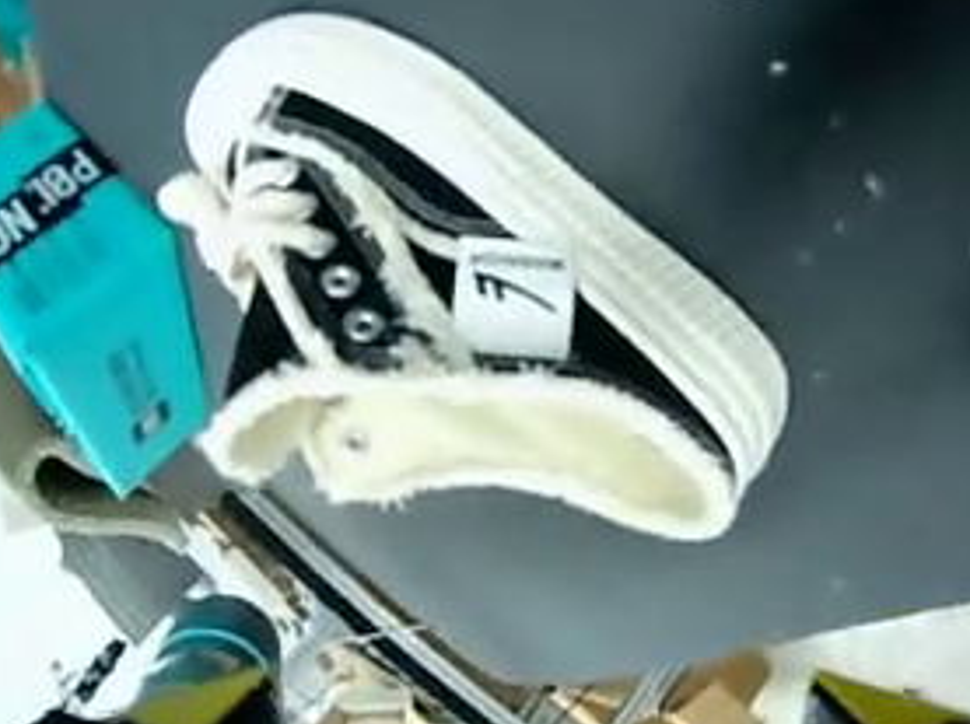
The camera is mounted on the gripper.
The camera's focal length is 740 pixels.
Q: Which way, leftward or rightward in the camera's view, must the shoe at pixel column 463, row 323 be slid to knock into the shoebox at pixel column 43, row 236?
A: leftward
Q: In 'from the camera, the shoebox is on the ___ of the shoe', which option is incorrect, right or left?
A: right
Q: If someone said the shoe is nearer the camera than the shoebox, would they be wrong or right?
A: right
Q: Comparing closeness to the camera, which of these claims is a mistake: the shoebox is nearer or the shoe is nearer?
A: the shoebox is nearer
